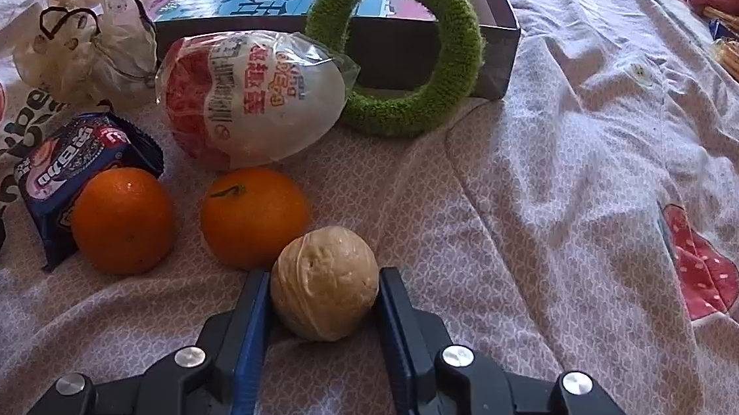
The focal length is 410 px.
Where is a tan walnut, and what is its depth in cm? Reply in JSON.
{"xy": [324, 290], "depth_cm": 10.3}
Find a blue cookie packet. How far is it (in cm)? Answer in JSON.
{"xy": [80, 163], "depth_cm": 14.2}
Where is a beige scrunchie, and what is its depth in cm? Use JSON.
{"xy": [87, 46], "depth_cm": 17.0}
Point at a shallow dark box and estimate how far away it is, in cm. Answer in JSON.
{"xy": [501, 46], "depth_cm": 16.9}
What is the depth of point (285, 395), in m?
0.101
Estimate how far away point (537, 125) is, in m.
0.163
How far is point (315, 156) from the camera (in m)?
0.165
